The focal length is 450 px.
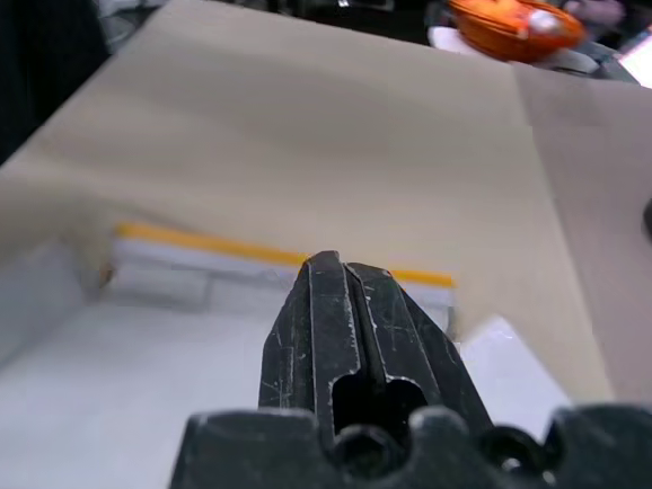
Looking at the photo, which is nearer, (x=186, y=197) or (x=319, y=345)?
(x=319, y=345)

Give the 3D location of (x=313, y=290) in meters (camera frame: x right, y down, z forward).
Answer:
(-0.002, 0.008, 0.075)

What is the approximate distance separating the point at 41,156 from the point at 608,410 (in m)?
0.32

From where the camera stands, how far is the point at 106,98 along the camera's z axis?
34.1cm

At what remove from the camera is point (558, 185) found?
1.193 ft

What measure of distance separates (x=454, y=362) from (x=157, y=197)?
24.4 cm

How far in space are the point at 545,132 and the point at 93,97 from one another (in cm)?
40.0

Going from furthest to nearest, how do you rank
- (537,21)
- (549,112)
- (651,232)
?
(537,21) → (549,112) → (651,232)

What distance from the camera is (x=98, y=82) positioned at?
14.03 inches

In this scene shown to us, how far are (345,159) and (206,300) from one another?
0.17m

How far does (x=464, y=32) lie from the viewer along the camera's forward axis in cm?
85.2

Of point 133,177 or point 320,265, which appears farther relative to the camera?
point 133,177

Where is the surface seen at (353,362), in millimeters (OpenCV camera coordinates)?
(4, 16, 61)

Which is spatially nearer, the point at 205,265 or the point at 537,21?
the point at 205,265

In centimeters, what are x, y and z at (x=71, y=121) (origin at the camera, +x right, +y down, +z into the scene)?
(-18.3, -8.9, 31.2)

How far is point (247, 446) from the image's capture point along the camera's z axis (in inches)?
1.85

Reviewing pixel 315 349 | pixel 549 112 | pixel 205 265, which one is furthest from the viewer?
pixel 549 112

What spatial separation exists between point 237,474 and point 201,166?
27.7cm

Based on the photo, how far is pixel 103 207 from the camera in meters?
0.26

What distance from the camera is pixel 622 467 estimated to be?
1.75 inches

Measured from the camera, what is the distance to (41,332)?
0.19m

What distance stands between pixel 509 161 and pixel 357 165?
140mm

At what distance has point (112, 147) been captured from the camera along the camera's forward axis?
0.982 feet
